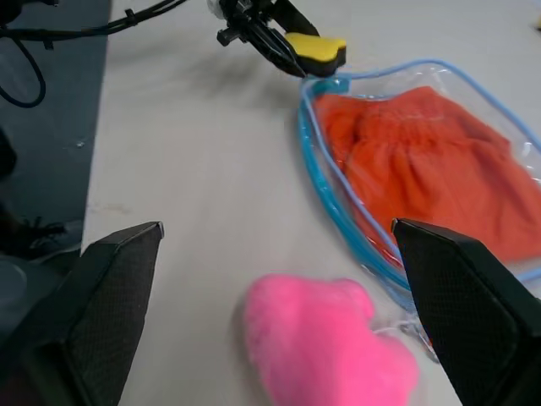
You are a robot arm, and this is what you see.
Can you see whether point column 362, row 275 or point column 123, row 349 is farther from the camera?
Point column 362, row 275 is the farther one.
Which of point column 528, row 211 and point column 439, row 349 is at the front, depth-wise?
That would be point column 439, row 349.
Say which is nearer to the lens: point column 509, row 387 or point column 454, row 104.
That's point column 509, row 387.
Point column 511, row 324 is how far from the camera? Measure in inches.
Around 2.3 in.
Based on this photo, what's the distance between point column 511, row 324 and point column 123, row 349? Measure in inches.
3.0 in
How far from point column 509, row 387 is point column 439, row 349? Measure in inches.
roughly 0.8 in
